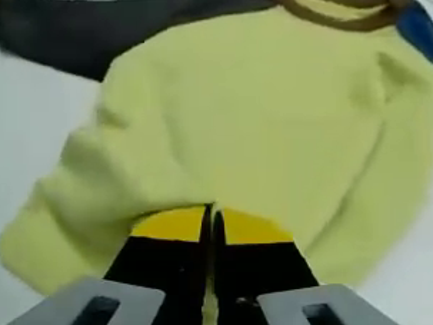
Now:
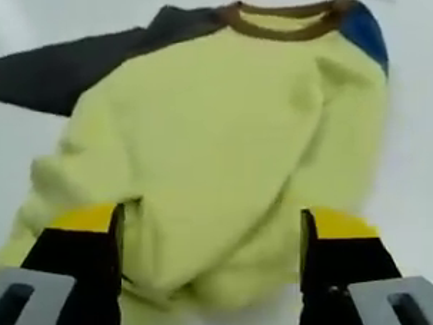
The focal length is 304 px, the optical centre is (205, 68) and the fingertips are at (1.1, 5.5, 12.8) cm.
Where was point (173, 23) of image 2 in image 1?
out of view
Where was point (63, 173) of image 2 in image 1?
[105, 152]
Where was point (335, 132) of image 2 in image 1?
[393, 135]
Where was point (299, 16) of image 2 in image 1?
[355, 5]
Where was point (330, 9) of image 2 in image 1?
[388, 3]
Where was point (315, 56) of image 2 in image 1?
[374, 50]
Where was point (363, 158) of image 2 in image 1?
[423, 168]
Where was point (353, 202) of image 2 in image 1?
[408, 216]
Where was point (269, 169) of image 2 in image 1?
[329, 169]
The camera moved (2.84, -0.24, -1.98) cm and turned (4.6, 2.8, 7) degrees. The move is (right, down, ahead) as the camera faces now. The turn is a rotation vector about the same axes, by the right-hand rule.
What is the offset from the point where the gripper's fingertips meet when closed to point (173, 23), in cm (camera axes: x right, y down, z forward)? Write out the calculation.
Same point in image 1: out of view, so can't triangulate
Estimated depth ≈ 34.7 cm
Right of the camera = (x - centre x) * depth / focal length = (173 - 205) * 34.7 / 304 = -3.7 cm
Down from the camera = (y - centre y) * depth / focal length = (23 - 68) * 34.7 / 304 = -5.1 cm
From the fingertips = (right, down, depth) - fingertips = (-3.7, -5.1, 34.7) - (1.1, 5.5, 12.8) = (-4.8, -10.6, 21.9) cm
Would closing now pinch that exact spot? no
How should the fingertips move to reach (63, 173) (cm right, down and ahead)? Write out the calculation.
Same point in image 1: (105, 152)
Lens distortion: too large to triangulate
Estimated depth ≈ 15.4 cm
Right of the camera ≈ -8.2 cm
Down from the camera ≈ 6.1 cm
From the fingertips = (right, down, depth) - fingertips = (-8.2, 6.1, 15.4) - (1.1, 5.5, 12.8) = (-9.3, 0.6, 2.6) cm
Would closing now pinch that exact spot? no
